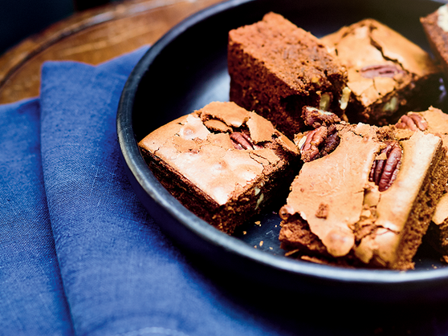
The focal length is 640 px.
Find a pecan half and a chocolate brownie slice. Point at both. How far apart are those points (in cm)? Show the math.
Pecan half: at (386, 165), depth ≈ 28.0 cm
Chocolate brownie slice: at (364, 198), depth ≈ 27.3 cm
Difference in the image plane ≈ 1.7 cm
Depth difference = 28.0 - 27.3 = 0.7 cm
Total distance = √(difference in the image plane² + depth difference²) = √(1.7² + 0.7²) = 1.8 cm
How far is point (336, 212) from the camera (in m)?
0.271
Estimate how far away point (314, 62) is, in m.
0.320
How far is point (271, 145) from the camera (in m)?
0.309
